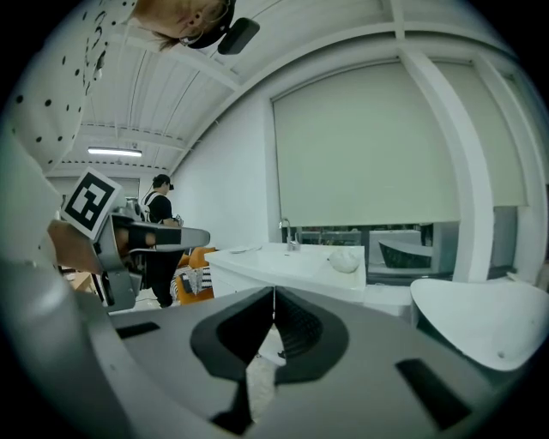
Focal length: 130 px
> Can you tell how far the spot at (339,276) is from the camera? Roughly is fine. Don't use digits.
Forty-nine centimetres
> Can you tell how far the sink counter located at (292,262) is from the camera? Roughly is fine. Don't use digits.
Seventy-six centimetres
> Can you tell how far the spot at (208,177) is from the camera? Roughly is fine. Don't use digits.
One hundred eighty-four centimetres
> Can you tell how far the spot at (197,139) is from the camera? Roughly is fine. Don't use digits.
Two hundred thirteen centimetres
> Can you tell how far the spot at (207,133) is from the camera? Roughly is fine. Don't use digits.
One hundred ninety-five centimetres
